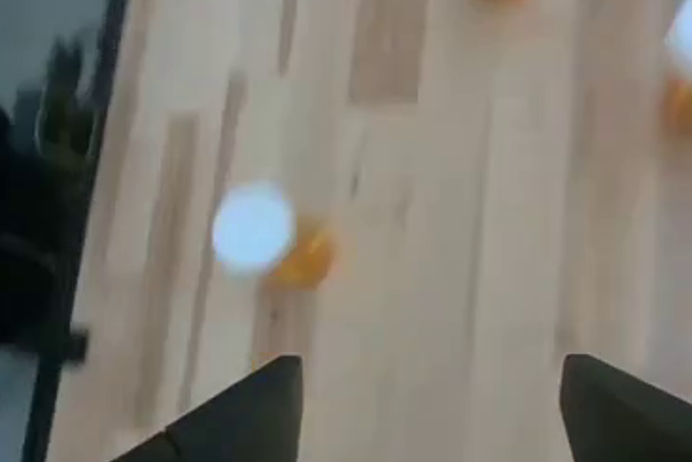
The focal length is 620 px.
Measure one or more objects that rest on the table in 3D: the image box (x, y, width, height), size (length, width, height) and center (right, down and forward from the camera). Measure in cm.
1. orange pill bottle: [212, 182, 123, 108]; [4.5, 4.1, 7.2]; [-3.4, 0.8, 33.6] cm

